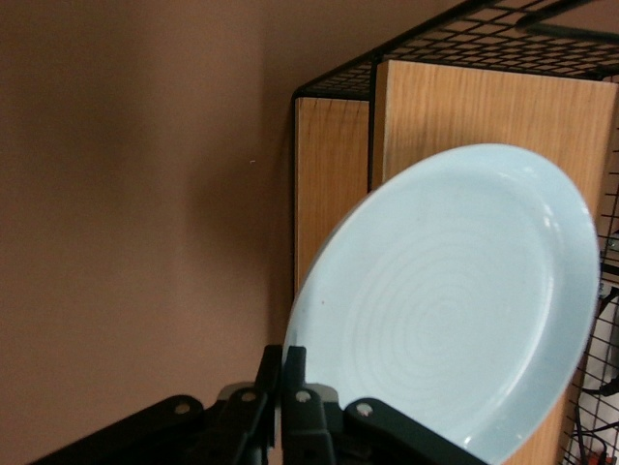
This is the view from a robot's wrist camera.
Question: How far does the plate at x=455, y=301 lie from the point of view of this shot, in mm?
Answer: 186

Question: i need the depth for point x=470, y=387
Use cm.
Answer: 20.8

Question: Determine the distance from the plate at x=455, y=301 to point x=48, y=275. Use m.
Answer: 0.288

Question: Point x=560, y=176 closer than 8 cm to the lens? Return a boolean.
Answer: false

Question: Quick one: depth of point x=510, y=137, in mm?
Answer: 198

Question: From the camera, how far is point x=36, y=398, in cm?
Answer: 29.5

